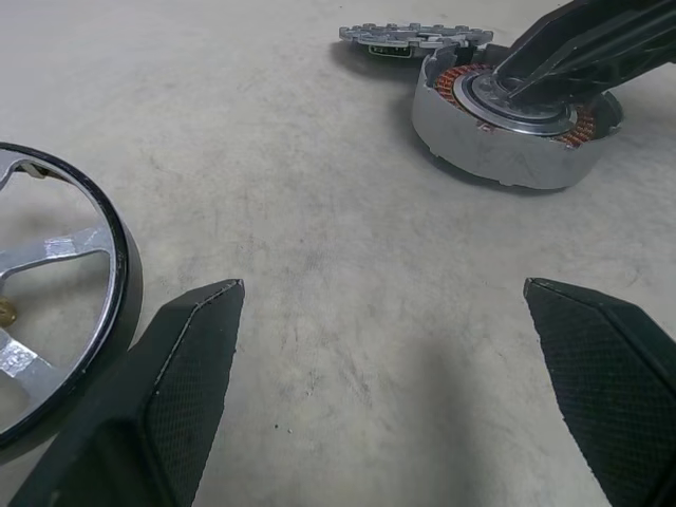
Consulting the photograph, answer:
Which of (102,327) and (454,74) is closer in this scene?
(102,327)

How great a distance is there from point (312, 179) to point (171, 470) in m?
0.108

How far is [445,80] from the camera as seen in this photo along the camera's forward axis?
0.173m

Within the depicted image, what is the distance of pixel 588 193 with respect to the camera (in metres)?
0.158

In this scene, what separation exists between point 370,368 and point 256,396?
0.094ft

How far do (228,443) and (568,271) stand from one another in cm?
11.0

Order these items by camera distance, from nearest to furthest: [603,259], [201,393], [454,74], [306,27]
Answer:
1. [201,393]
2. [603,259]
3. [454,74]
4. [306,27]

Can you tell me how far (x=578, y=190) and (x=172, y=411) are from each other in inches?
6.31

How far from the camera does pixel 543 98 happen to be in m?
0.161

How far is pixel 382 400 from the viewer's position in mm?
99

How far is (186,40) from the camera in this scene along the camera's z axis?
0.211m

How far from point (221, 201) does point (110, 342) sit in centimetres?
6.8

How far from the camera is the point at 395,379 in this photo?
102mm

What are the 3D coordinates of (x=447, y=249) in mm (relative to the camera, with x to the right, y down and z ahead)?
(35, -2, 132)

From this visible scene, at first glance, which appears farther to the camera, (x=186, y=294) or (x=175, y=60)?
(x=175, y=60)

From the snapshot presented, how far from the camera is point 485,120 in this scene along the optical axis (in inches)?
5.97

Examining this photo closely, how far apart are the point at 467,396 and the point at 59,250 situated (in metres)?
0.101

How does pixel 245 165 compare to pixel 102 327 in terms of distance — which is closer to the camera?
pixel 102 327

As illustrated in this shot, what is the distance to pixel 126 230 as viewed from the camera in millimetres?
96

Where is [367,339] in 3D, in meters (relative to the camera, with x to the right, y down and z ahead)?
(0.008, 0.022, 0.109)

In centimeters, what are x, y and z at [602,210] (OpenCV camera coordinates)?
(9.8, -1.7, 15.1)

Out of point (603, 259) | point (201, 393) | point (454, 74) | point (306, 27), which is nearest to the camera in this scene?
point (201, 393)

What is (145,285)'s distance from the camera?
0.376ft
